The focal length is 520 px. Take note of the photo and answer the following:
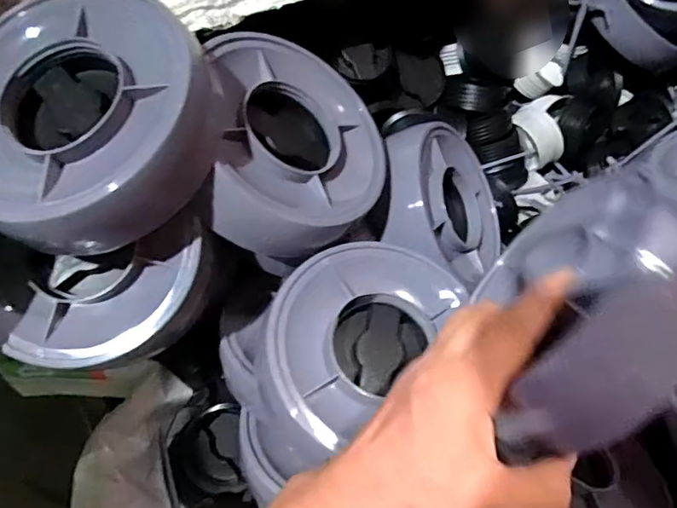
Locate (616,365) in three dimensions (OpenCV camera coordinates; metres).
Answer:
(0.118, 0.047, 0.220)

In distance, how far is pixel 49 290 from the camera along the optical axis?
1.061 ft

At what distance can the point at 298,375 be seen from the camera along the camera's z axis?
320mm

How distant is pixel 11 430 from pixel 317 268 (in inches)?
21.35

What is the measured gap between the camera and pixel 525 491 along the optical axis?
220 millimetres

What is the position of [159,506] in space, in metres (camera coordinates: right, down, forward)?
(-0.154, 0.217, 0.444)

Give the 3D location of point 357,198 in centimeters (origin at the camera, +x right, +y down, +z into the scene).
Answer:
(1.3, -3.8, 35.5)

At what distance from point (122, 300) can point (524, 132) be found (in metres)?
0.460

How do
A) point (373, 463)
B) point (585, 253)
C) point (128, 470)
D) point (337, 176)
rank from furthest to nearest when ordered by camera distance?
point (128, 470)
point (337, 176)
point (585, 253)
point (373, 463)

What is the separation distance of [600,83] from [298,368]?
0.540 m

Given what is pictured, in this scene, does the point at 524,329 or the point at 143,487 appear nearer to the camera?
the point at 524,329

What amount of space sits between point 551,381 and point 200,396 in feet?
1.214

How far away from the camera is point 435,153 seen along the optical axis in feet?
1.429

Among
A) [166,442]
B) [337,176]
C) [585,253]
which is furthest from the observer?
[166,442]

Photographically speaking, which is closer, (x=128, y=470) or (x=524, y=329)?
(x=524, y=329)

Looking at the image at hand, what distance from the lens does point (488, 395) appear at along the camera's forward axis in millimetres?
221

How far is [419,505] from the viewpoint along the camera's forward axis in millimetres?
214

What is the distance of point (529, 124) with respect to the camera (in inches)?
22.79

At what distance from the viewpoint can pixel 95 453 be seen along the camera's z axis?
42.0 cm

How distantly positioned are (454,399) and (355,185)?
0.604ft

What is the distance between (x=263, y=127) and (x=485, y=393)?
8.92 inches

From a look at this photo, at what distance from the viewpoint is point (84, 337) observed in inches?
12.52

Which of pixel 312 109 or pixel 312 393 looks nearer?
pixel 312 393
